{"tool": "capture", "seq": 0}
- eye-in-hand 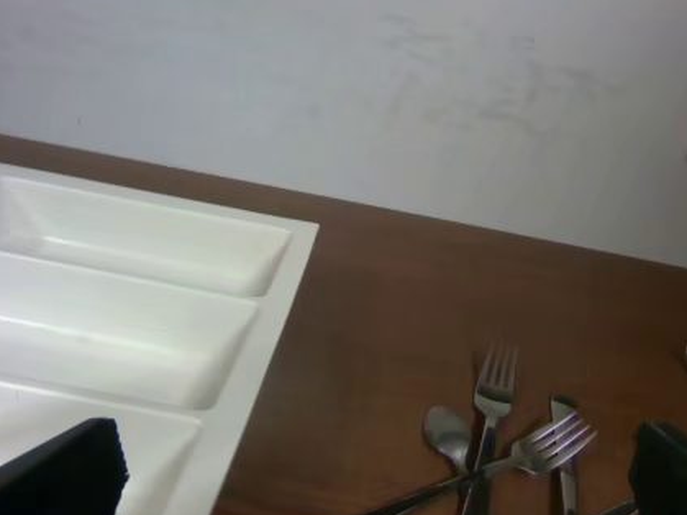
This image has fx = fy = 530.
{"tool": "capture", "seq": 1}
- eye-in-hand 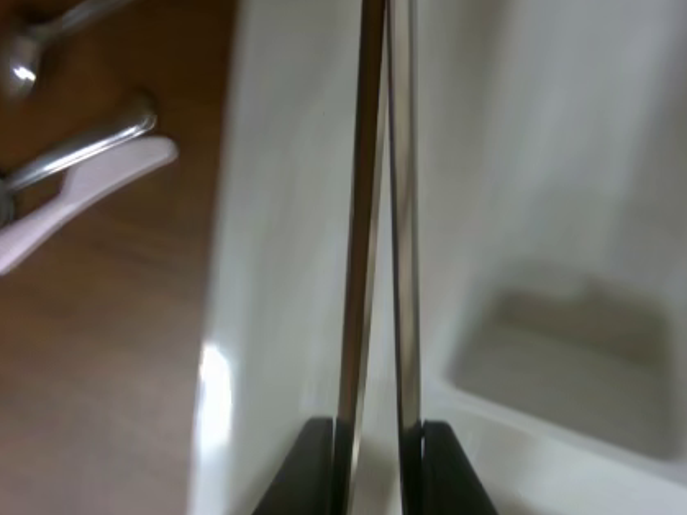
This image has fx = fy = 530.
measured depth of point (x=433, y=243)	22 cm.
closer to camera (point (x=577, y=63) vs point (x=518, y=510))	Point (x=577, y=63).
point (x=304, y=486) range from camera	7 cm.
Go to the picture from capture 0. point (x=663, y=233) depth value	59 cm.
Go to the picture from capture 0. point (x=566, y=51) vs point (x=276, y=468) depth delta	23 cm.
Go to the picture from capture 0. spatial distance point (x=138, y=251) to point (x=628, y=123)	50 cm.
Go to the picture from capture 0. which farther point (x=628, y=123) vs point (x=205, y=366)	Point (x=628, y=123).
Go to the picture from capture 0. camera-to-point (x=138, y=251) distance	45 cm.
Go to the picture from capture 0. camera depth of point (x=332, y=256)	50 cm.
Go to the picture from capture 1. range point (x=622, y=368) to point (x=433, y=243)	9 cm.
